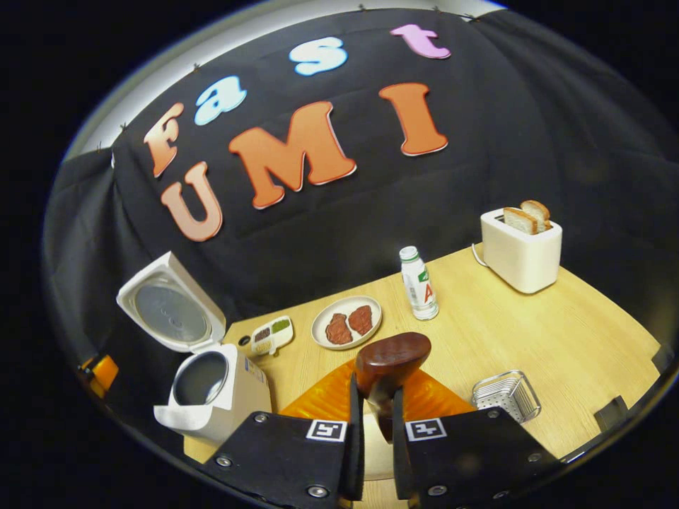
**Question:** What distance is the point at (390, 119) from the camera at?
**Answer:** It's about 0.595 meters away.

**Question:** What distance is the point at (240, 122) from the camera at?
**Answer:** It's about 0.610 meters away.

**Question:** What distance is the point at (518, 399) from the camera at?
**Answer:** It's about 0.190 meters away.

